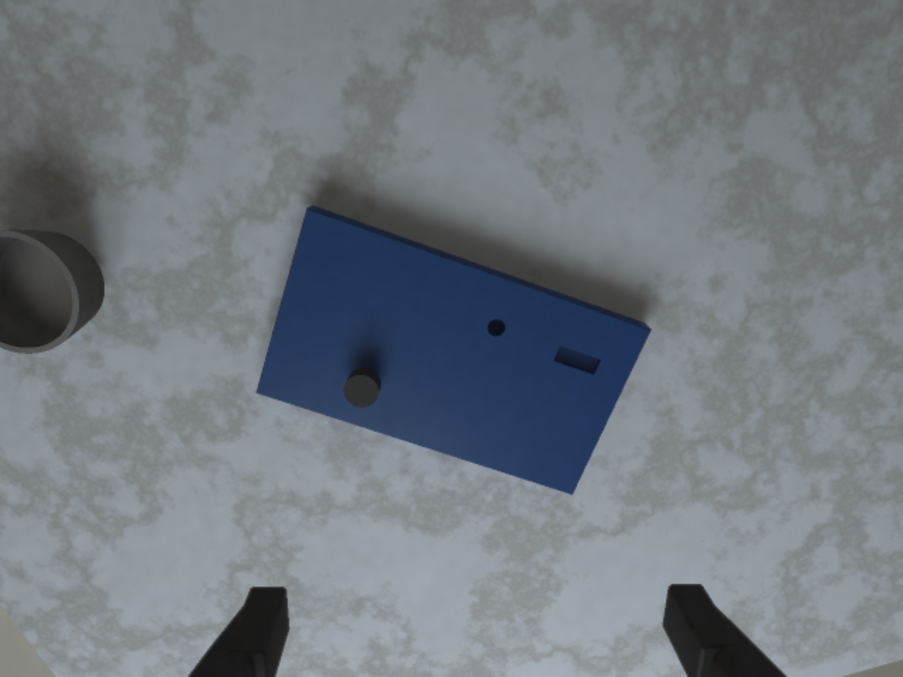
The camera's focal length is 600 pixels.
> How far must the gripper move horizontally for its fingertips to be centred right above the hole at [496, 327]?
~4.2 centimeters
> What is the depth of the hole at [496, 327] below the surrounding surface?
~0.6 centimeters
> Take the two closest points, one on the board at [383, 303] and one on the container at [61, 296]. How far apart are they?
~6.3 centimeters
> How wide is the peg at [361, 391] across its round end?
~1.3 centimeters
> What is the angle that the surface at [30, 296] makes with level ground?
~0 deg
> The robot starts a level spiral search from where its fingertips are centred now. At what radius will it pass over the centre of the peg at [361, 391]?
~4.5 centimeters
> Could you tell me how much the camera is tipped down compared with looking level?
~72 deg
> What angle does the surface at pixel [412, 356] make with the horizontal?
~0 deg
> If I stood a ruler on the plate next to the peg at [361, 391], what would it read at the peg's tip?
~0.8 centimeters
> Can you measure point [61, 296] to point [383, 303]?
~11.9 centimeters
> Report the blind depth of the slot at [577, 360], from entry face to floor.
~0.3 centimeters
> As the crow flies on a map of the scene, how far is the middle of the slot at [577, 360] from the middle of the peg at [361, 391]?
~7.9 centimeters
